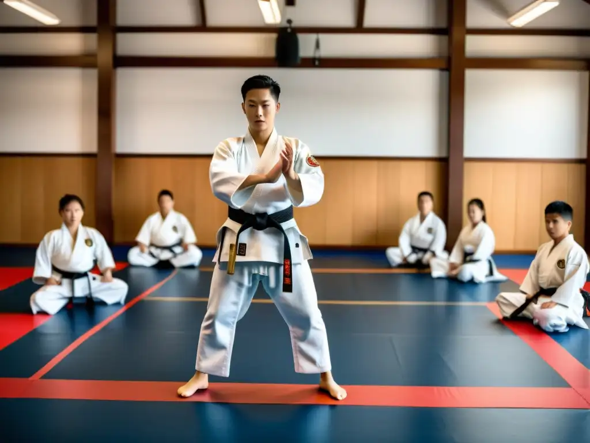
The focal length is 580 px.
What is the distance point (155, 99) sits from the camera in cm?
942

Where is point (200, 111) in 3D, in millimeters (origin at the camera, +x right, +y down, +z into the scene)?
(-1536, -1799, 9391)

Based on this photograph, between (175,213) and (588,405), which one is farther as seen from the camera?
(175,213)

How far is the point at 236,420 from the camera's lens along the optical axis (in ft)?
9.10

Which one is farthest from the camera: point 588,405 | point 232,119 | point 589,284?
point 232,119

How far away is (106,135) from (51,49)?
172 cm

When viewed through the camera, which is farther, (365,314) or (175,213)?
(175,213)

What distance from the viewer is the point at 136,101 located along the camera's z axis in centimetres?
945

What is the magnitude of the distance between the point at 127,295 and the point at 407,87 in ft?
19.0

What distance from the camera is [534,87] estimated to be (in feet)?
30.2

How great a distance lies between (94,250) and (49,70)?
546 centimetres

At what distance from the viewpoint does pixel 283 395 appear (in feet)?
10.2

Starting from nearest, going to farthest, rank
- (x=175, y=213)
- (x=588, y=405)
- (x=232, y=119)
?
(x=588, y=405), (x=175, y=213), (x=232, y=119)

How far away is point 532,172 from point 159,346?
7272 millimetres

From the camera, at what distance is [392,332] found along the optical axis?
14.5 feet

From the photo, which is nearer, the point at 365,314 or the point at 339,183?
the point at 365,314

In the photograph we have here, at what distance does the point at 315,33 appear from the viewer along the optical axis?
9.31 m

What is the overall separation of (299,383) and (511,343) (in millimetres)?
1760

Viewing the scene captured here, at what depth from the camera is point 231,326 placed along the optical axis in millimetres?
3027

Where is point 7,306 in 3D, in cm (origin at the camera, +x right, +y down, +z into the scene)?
(-260, 77, 521)

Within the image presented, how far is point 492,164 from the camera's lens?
9.29 metres

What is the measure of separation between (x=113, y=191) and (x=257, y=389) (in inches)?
272

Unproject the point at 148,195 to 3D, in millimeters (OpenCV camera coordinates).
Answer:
(-2407, -423, 9492)
